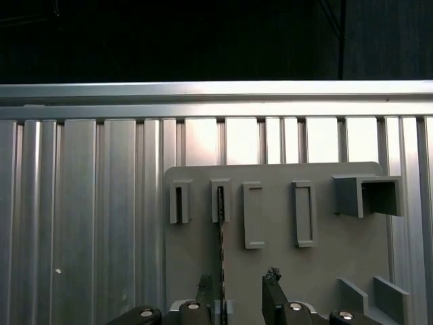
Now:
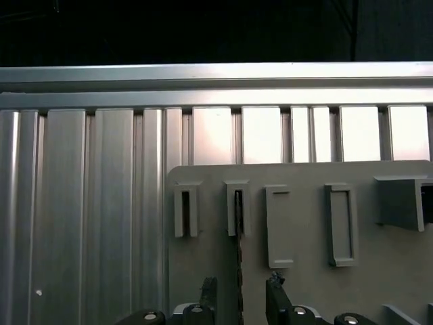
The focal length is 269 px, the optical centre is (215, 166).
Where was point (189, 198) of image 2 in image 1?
[181, 192]
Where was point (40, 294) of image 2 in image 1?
[59, 272]
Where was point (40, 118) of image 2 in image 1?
[58, 126]
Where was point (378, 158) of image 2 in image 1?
[336, 160]
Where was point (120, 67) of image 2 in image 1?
[125, 84]
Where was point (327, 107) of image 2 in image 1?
[295, 118]
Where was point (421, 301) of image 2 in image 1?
[367, 274]
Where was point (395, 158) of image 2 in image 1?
[350, 160]
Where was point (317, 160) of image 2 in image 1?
[287, 162]
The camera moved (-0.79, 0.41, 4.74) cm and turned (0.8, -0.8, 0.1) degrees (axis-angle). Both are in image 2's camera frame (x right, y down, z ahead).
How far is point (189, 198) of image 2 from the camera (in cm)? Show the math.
In image 1: (181, 192)
Lens distortion: small
Corrected for the turn = (181, 192) rotated by (-0.8, 0.8, -0.1) degrees = (185, 196)
Parallax in x = 185 − 189 = -4 px, too small to triangulate
Estimated depth ≈ 18.9 cm
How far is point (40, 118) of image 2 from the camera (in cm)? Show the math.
In image 1: (58, 126)
Lens distortion: small
Corrected for the turn = (58, 126) rotated by (-0.8, 0.8, -0.1) degrees = (63, 130)
Parallax in x = 63 − 40 = 23 px
Pixels from centre = 63 − 215 = -152 px
Depth = (focal length × move right − pixels from centre × move ahead) ÷ parallax = (269 × (-0.79) − (-152) × 4.74) ÷ 23 = (-212.51 − (-720.48)) ÷ 23 = 507.97 ÷ 23 = 22.1 cm
